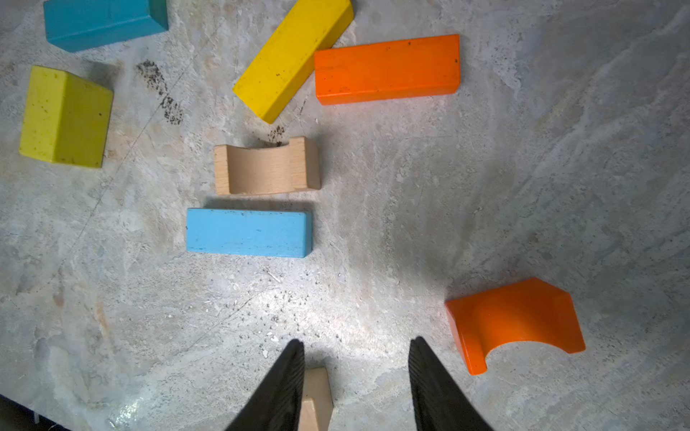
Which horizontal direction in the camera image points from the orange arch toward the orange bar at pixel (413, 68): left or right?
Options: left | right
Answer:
left
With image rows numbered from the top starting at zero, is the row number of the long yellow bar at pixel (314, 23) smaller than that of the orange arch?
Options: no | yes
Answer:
yes
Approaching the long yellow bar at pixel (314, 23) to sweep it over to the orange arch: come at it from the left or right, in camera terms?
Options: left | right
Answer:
left
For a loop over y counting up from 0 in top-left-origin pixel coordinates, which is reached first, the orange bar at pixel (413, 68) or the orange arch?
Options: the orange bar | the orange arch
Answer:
the orange bar
